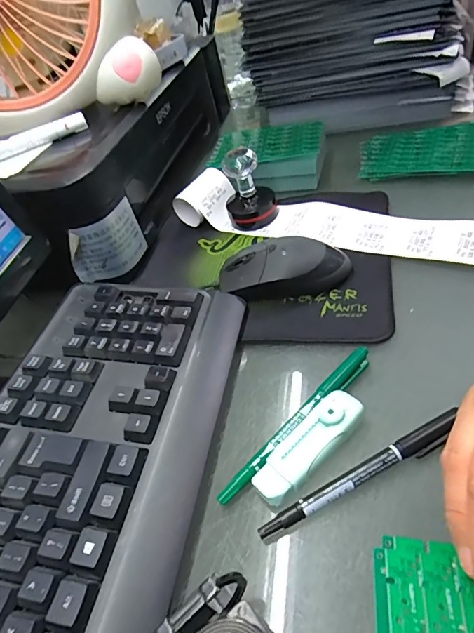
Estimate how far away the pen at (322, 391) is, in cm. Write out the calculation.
Edges: (367, 350), (218, 501)
True size parallel to the image plane ≈ 13.7 cm
Size in the image = sqrt((367 - 218)^2 + (501 - 350)^2) = 212 px
Focal length ≈ 420 px
Depth = focal length * true size / size in the image = 420 * 13.7 / 212 = 27.1 cm
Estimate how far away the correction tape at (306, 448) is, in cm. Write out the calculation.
Edges: (355, 397), (260, 496)
True size parallel to the image plane ≈ 8.3 cm
Size in the image = sqrt((355 - 260)^2 + (496 - 397)^2) = 137 px
Depth = focal length * true size / size in the image = 420 * 8.3 / 137 = 25.4 cm
